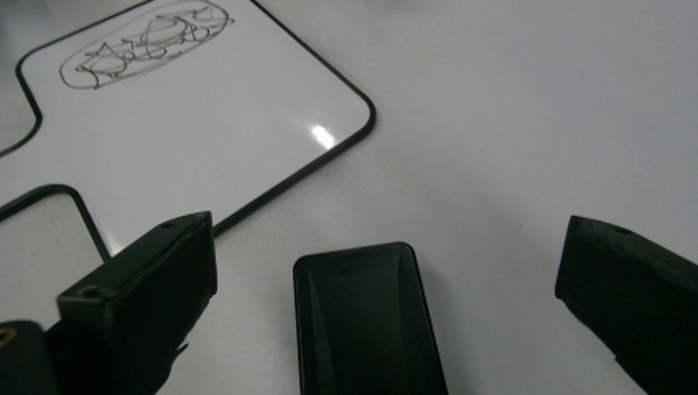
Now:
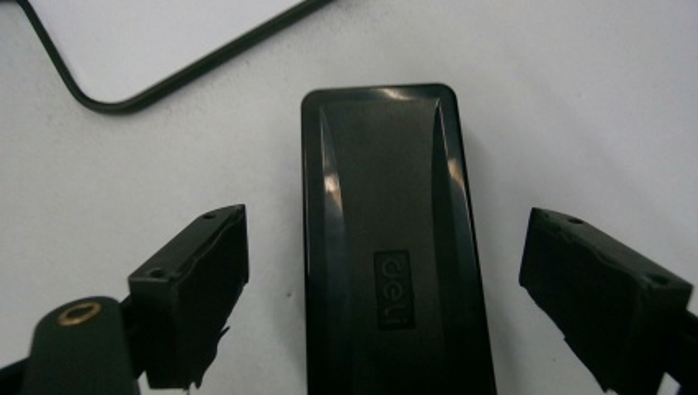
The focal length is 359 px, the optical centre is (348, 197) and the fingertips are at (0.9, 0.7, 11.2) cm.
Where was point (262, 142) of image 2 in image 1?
[263, 293]
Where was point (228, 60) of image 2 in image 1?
[233, 225]
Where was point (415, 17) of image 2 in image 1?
[380, 179]
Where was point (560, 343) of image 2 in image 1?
out of view
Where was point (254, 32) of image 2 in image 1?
[253, 202]
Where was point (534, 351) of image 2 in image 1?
out of view
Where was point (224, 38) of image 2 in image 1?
[230, 211]
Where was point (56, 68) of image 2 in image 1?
[95, 244]
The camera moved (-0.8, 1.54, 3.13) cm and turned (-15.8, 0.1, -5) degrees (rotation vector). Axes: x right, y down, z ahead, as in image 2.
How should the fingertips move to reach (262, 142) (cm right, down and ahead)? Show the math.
Same point in image 1: (263, 293)
Lens distortion: small
Corrected for the turn = (263, 293) rotated by (15.8, -0.1, 5) degrees = (261, 184)
Parallax in y = 184 - 142 = 42 px
Pixels from centre = 184 - 197 = -13 px
Depth = (focal length * move down - pixels from centre * move ahead) / parallax = (359 * 1.54 - (-13) * 3.13) / 42 = (552.86 - (-40.69)) / 42 = 593.55 / 42 = 14.1 cm
Right of the camera = (x - centre x) * depth / focal length = (262 - 348) * 14.1 / 359 = -3.4 cm
Down from the camera = (y - centre y) * depth / focal length = (142 - 197) * 14.1 / 359 = -2.2 cm
From the fingertips = (right, down, depth) - fingertips = (-3.4, -2.2, 14.1) - (0.9, 0.7, 11.2) = (-4.3, -2.9, 2.9) cm
Between the fingers? no
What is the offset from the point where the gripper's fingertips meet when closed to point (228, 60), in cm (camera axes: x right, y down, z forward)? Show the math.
Same point in image 1: (233, 225)
Lens distortion: small
Corrected for the turn = (233, 225) rotated by (15.8, -0.1, 5) degrees = (232, 115)
Parallax in y = 115 - 60 = 55 px
Pixels from centre = 115 - 197 = -82 px
Depth = (focal length * move down - pixels from centre * move ahead) / parallax = (359 * 1.54 - (-82) * 3.13) / 55 = (552.86 - (-256.66)) / 55 = 809.52 / 55 = 14.7 cm
Right of the camera = (x - centre x) * depth / focal length = (228 - 348) * 14.7 / 359 = -4.9 cm
Down from the camera = (y - centre y) * depth / focal length = (60 - 197) * 14.7 / 359 = -5.6 cm
From the fingertips = (right, down, depth) - fingertips = (-4.9, -5.6, 14.7) - (0.9, 0.7, 11.2) = (-5.8, -6.3, 3.5) cm
Between the fingers? no
